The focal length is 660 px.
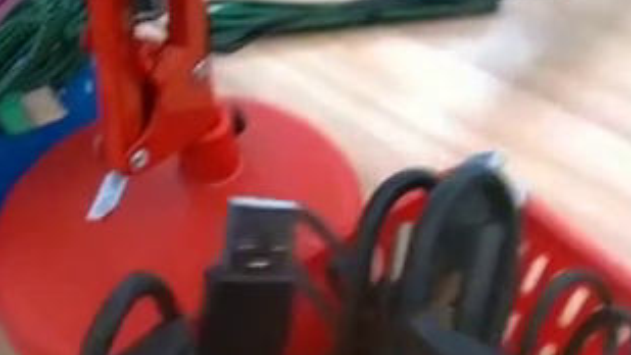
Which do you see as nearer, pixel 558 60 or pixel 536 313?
pixel 536 313

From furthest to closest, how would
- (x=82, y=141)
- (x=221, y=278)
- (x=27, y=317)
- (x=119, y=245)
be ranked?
(x=82, y=141) > (x=119, y=245) > (x=27, y=317) > (x=221, y=278)

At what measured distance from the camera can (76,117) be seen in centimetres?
28.4

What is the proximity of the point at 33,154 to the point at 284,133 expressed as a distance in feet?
0.36

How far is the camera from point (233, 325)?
0.398ft

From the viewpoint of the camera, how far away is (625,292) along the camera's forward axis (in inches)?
6.97

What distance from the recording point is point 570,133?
31.1cm

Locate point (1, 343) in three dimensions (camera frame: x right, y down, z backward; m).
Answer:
(-0.121, 0.064, -0.239)

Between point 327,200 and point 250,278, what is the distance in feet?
0.42

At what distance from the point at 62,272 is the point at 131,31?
0.305 feet

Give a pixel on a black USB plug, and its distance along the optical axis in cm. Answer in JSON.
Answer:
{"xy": [244, 327], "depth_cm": 12.2}

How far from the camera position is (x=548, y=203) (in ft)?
0.92

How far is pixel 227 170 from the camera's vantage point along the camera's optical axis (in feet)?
0.84

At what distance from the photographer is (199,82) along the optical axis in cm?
22.4

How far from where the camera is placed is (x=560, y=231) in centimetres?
18.8

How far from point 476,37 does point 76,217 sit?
23.1cm

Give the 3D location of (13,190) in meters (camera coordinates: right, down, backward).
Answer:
(-0.124, 0.005, -0.260)

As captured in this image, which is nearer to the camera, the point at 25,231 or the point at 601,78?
the point at 25,231
